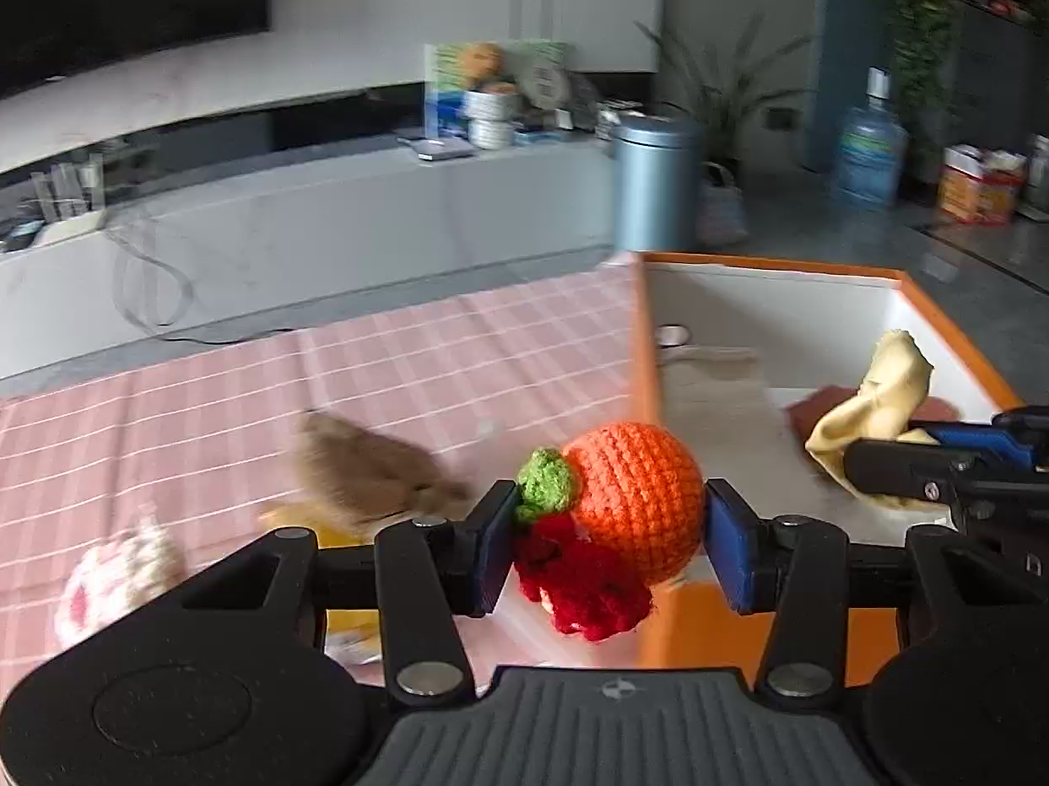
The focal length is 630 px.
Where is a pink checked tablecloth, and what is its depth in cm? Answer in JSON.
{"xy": [193, 424], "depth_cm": 41.7}
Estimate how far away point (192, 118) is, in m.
1.294
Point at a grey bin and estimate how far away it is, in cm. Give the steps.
Position in the image: (657, 180)
Endpoints: (615, 183), (701, 183)
Size in pixels = 701 - 615 = 86 px
Physical size: about 22.7 cm
Depth = focal length * physical size / size in pixels = 630 * 22.7 / 86 = 166.3 cm
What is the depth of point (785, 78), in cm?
219.3
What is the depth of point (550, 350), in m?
0.541
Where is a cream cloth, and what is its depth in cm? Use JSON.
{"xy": [721, 399], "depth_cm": 38.0}
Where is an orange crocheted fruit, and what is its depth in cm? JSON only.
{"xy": [636, 496], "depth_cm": 12.6}
